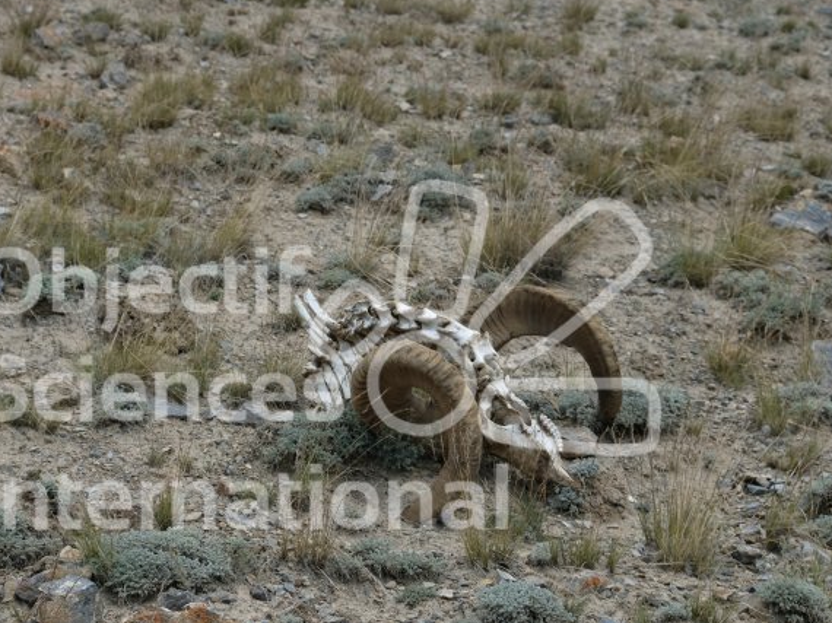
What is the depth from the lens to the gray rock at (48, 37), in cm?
1268.0
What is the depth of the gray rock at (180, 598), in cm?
600.4
